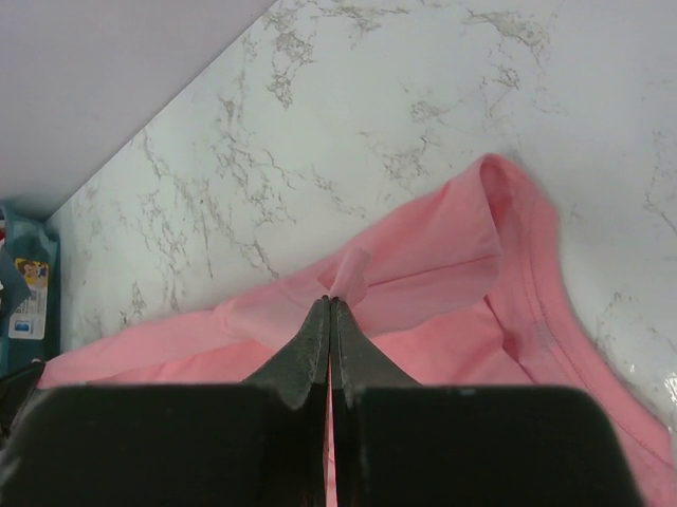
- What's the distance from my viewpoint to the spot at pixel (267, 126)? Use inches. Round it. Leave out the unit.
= 17
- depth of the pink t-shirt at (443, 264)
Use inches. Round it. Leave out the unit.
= 12
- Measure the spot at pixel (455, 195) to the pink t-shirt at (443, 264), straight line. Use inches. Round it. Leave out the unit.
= 2
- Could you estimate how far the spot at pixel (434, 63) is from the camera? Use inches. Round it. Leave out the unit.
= 13
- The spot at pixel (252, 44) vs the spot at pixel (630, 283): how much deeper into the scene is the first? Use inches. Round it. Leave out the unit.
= 9
